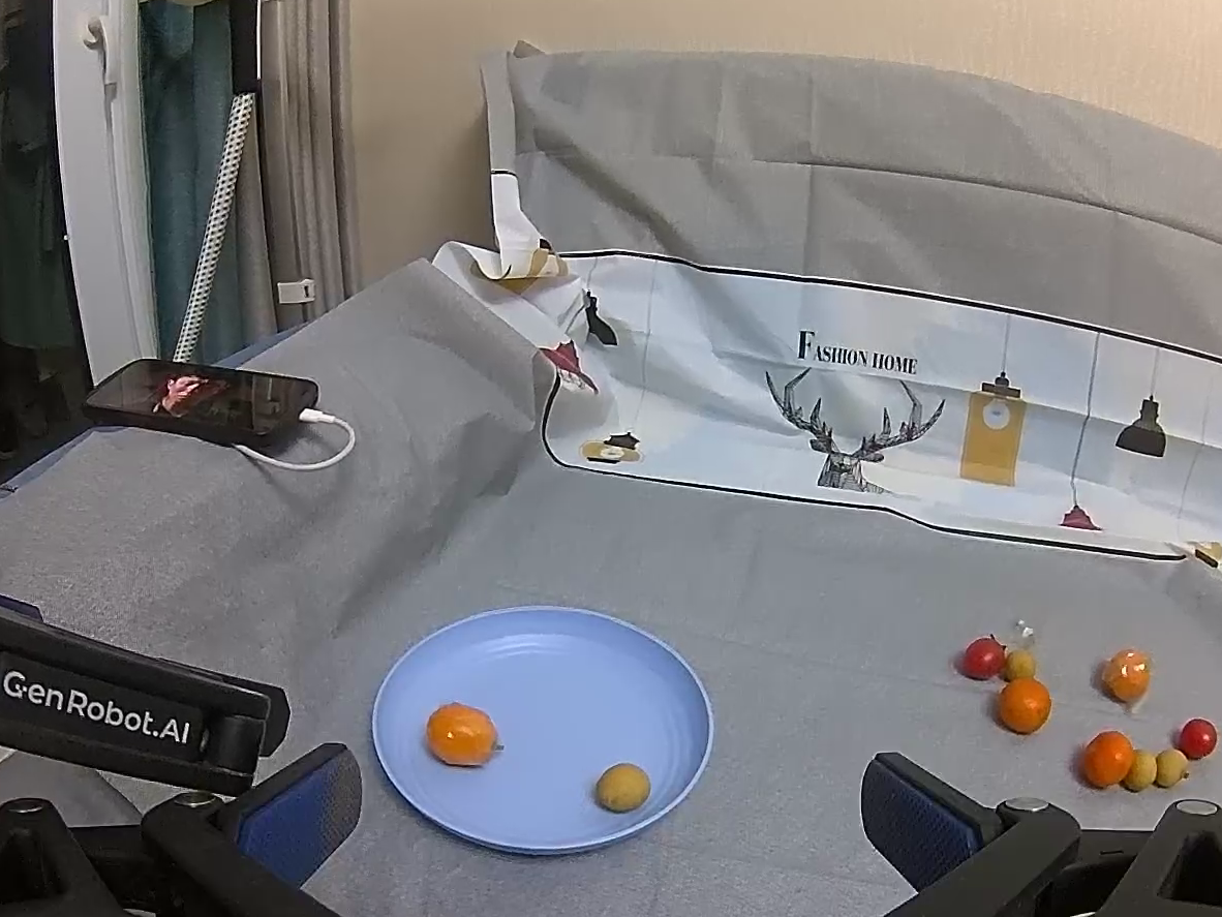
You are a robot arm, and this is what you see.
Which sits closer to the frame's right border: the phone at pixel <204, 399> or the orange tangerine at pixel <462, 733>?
The orange tangerine.
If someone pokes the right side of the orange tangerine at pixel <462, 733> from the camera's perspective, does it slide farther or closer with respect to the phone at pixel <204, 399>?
Closer.
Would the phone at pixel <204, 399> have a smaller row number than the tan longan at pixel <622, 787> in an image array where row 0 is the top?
Yes.
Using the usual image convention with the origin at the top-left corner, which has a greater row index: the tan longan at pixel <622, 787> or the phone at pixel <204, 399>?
The tan longan.
